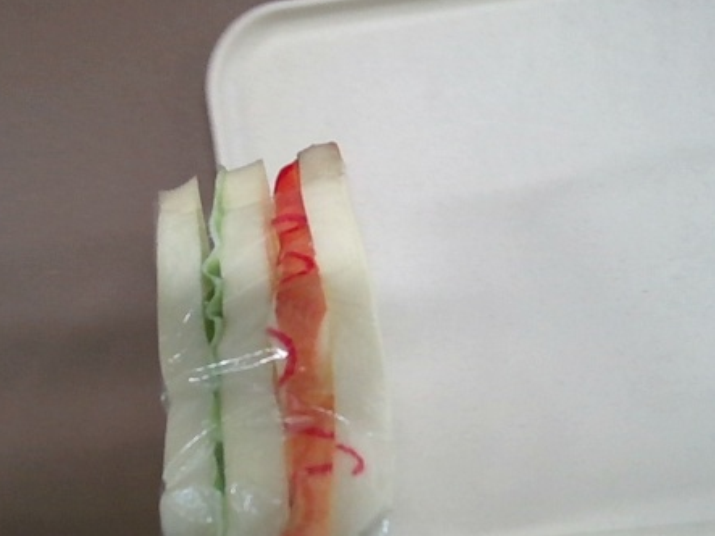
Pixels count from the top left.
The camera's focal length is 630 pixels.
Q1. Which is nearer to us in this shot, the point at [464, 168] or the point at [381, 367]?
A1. the point at [381, 367]

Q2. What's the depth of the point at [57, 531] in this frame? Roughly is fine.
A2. around 29 cm

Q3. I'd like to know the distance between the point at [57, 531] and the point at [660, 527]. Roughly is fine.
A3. around 29 cm

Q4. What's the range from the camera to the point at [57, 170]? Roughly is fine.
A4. around 28 cm

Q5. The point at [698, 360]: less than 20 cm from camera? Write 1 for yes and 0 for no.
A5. 0

